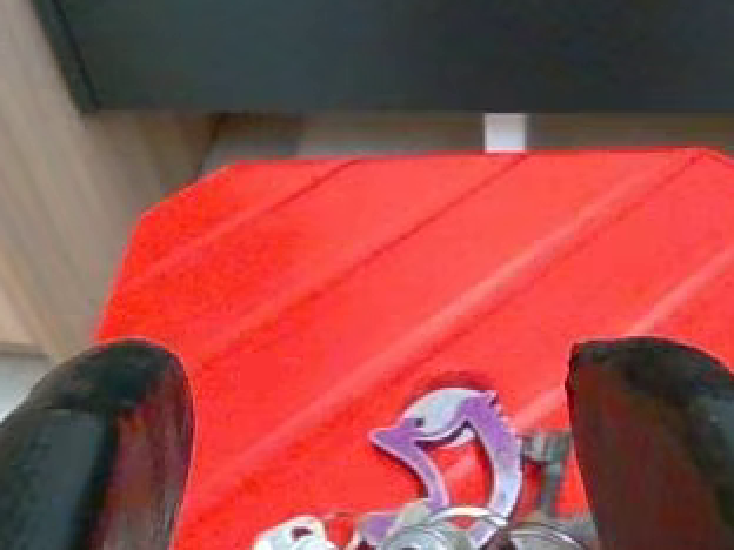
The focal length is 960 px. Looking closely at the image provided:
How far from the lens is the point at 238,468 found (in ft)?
0.977

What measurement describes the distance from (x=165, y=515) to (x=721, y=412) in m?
0.052

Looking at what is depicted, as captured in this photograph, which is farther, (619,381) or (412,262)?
(412,262)

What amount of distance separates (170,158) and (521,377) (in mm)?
769

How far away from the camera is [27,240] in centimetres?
77.1

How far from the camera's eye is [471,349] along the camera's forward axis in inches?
12.68

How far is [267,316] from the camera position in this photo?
344 mm

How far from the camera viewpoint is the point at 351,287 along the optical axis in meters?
0.348

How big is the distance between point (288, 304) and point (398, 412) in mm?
66

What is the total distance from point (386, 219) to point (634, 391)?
0.938 ft

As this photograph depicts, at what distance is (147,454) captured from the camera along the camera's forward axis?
80 mm

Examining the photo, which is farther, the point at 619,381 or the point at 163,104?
the point at 163,104

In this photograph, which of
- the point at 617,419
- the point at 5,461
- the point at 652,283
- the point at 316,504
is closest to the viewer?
the point at 5,461

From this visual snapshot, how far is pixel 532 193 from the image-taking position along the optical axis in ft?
1.222

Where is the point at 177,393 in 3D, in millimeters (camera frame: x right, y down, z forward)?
(-20, 12, 97)

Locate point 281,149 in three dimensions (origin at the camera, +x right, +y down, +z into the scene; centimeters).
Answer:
(-10.1, -14.5, 111.9)

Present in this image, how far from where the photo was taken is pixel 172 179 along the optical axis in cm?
102.7

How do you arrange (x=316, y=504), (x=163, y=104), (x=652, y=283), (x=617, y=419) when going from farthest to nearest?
(x=163, y=104) → (x=652, y=283) → (x=316, y=504) → (x=617, y=419)

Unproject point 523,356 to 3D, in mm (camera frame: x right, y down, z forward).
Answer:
(52, 27, 318)

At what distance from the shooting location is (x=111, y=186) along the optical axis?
0.901 metres

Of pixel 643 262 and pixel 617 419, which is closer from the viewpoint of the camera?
pixel 617 419

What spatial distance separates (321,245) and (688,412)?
0.961ft

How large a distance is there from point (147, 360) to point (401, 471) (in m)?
0.208
